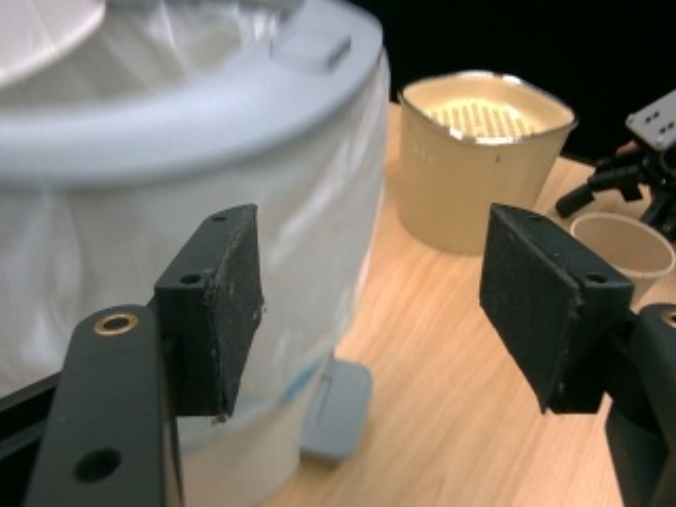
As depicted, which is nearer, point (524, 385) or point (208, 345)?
point (208, 345)

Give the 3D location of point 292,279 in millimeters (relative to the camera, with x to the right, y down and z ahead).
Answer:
(-15, 9, 154)

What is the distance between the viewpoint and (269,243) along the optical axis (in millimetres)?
140

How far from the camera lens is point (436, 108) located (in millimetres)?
470

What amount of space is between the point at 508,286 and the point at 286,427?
168mm

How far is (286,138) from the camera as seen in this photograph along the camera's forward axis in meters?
0.122

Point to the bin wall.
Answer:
(106, 159)

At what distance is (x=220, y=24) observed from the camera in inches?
9.49

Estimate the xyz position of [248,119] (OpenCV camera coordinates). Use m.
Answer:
(-0.024, -0.036, 0.122)

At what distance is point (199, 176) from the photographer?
0.381ft

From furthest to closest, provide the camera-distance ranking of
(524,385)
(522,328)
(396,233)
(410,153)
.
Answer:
(396,233) → (410,153) → (524,385) → (522,328)

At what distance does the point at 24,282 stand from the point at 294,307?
7.8 centimetres

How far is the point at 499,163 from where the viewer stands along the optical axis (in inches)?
15.00

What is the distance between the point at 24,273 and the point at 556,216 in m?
0.513

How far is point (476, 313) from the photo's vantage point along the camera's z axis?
39.9cm

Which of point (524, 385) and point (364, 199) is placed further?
point (524, 385)

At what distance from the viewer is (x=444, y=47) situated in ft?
3.708

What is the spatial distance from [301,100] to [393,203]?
0.397 meters
